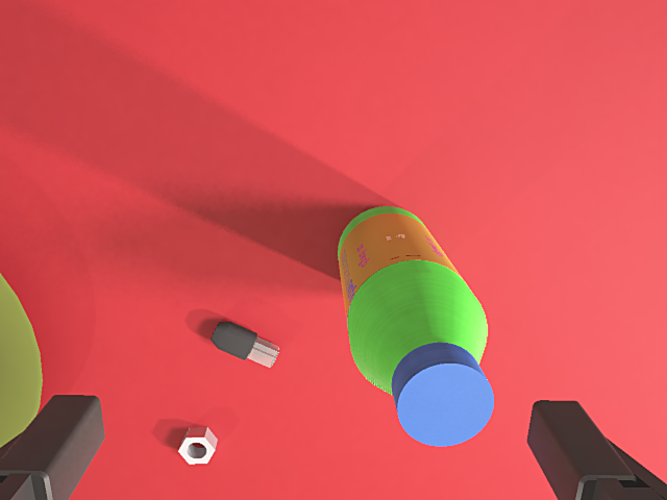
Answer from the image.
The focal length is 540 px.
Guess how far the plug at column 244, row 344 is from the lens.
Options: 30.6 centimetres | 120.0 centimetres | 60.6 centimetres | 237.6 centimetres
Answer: 30.6 centimetres
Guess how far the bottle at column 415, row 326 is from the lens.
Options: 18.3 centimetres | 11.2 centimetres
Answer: 18.3 centimetres
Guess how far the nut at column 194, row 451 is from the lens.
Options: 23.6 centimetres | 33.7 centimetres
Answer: 33.7 centimetres
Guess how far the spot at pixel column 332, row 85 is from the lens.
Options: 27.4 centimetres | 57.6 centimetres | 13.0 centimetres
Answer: 27.4 centimetres
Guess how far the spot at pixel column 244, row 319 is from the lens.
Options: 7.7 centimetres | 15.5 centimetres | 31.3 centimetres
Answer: 31.3 centimetres
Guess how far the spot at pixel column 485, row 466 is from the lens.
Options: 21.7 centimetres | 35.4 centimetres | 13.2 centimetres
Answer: 35.4 centimetres
